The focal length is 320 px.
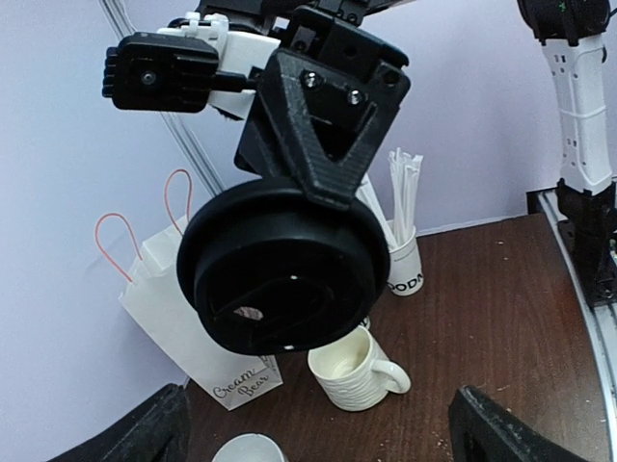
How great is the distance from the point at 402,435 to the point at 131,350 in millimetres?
505

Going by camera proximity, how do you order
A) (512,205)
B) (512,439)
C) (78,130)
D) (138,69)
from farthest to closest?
(512,205) > (78,130) > (138,69) > (512,439)

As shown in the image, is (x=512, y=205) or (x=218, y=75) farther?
(x=512, y=205)

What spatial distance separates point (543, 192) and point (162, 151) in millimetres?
858

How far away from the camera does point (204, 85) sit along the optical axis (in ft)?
0.454

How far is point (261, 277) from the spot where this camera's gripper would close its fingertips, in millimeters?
48

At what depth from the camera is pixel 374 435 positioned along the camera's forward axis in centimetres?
36.0

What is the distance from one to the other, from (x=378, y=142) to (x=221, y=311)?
0.092 meters

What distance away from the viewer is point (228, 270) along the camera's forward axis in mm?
107

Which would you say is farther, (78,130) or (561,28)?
(78,130)

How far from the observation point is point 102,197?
540 mm

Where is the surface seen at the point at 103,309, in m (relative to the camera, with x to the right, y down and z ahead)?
(-0.397, 0.129, 0.505)

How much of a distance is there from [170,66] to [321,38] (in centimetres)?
7.4

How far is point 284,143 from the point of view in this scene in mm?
116

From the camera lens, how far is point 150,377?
1.828 feet

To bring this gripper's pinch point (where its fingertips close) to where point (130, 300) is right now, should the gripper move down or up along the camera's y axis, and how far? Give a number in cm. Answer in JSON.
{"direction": "down", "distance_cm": 2.6}

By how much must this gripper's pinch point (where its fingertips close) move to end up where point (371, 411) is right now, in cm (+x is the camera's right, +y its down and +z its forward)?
(7.2, 17.8, 29.9)

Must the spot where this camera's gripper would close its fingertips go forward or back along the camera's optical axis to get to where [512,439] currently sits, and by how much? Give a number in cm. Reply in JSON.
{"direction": "back", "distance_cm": 3.5}

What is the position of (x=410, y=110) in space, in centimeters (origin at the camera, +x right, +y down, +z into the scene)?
(17.8, -24.9, 57.1)

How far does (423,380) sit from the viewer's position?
39.6 centimetres

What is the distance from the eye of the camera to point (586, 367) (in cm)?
28.3

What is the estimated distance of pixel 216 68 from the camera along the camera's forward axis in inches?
5.28

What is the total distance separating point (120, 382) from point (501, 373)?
2.081ft

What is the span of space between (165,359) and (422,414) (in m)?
0.514

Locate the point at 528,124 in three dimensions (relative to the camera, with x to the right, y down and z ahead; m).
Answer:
(0.406, -0.222, 0.506)

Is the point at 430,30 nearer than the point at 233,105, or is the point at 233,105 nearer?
the point at 233,105

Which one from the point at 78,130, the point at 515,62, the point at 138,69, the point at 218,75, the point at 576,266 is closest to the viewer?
the point at 138,69
